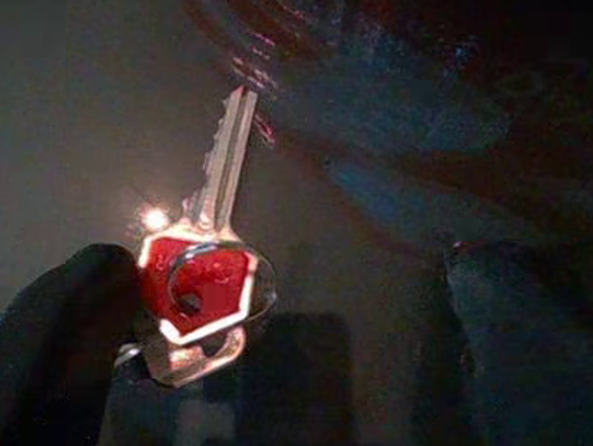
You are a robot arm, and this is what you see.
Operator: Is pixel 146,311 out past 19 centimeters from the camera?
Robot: No.
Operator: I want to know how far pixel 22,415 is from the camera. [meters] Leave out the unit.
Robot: 0.060
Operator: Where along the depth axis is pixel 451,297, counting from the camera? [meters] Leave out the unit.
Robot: 0.117
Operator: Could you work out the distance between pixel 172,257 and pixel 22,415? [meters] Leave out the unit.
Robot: 0.046
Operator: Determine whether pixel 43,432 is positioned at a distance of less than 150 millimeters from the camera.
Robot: Yes.
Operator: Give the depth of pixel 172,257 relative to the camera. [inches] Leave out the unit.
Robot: 4.1
